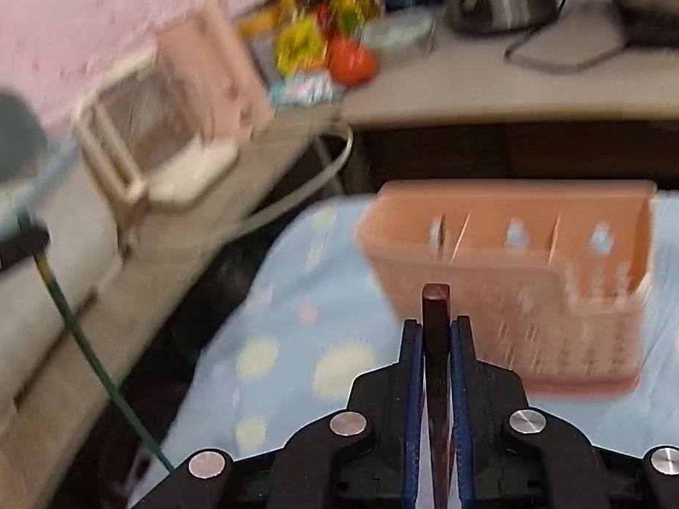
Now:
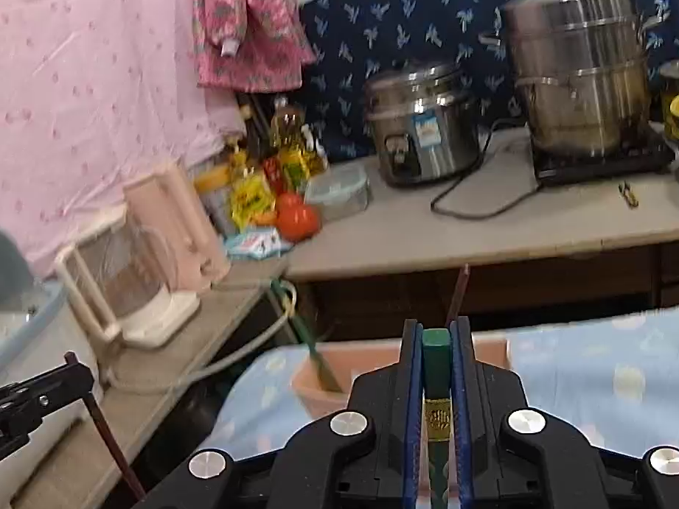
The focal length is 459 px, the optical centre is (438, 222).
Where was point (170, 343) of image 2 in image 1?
[202, 200]
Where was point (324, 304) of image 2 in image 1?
[376, 158]
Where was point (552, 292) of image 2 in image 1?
[632, 162]
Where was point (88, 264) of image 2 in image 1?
[114, 121]
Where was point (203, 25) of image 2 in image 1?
out of view
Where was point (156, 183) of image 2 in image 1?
[193, 23]
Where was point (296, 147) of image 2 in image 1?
out of view
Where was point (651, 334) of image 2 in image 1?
out of view
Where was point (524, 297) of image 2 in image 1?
[602, 164]
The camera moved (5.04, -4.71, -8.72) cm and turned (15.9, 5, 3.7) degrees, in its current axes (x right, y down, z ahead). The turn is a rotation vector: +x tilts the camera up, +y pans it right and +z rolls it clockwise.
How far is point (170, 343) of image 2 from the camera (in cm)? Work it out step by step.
In image 1: (202, 200)
Lens distortion: too large to triangulate
Depth by eye ≈ 63.3 cm
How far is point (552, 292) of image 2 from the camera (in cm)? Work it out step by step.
In image 1: (632, 162)
Lens distortion: too large to triangulate
Depth by eye ≈ 85.0 cm
